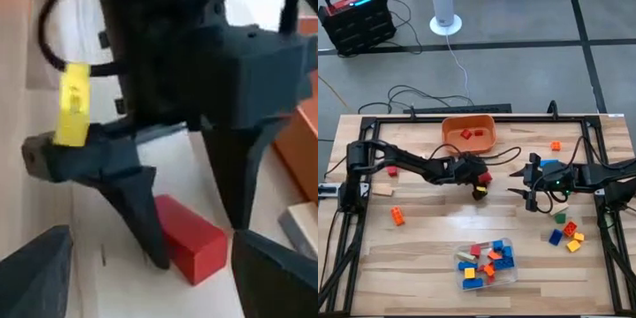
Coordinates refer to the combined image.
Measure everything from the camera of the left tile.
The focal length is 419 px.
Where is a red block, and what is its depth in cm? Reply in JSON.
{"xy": [189, 240], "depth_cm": 25.1}
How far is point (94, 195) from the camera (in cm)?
28.8
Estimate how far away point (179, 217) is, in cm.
26.5
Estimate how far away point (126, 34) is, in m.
0.216
